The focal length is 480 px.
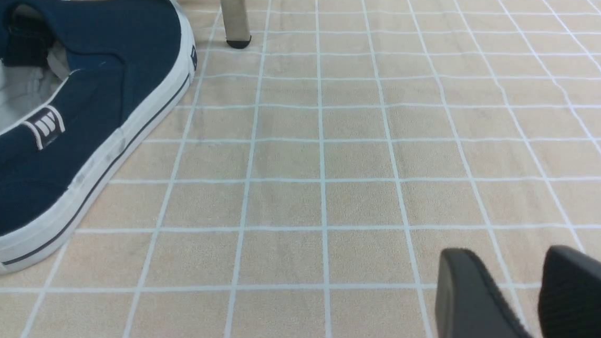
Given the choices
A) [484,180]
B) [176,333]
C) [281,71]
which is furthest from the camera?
[281,71]

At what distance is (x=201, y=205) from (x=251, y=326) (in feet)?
0.343

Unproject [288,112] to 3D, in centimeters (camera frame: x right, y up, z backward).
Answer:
(-1.0, 5.0, -42.1)

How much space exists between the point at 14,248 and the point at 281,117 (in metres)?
0.219

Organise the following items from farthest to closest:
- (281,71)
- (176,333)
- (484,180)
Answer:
(281,71) → (484,180) → (176,333)

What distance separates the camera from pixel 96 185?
34.3 centimetres

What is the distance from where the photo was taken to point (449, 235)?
12.39 inches

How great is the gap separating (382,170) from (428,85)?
127 millimetres

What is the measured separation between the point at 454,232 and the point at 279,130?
6.57 inches

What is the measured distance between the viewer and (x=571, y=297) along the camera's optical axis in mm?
105

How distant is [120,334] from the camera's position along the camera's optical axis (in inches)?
10.81

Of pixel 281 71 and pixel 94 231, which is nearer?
pixel 94 231

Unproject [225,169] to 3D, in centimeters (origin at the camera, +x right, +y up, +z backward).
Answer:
(-5.8, -0.1, -37.1)

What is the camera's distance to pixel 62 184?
1.022ft

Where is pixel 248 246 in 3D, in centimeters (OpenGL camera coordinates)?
(-3.4, -5.2, -31.5)

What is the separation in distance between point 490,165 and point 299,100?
17.4cm

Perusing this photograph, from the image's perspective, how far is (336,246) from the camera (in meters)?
0.312

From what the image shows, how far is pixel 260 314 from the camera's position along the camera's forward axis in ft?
0.914

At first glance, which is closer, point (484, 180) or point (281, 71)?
point (484, 180)

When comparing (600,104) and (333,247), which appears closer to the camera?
(333,247)

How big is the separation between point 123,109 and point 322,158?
15.4cm

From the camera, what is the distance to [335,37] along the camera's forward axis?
51.6cm

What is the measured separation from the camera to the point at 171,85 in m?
0.404
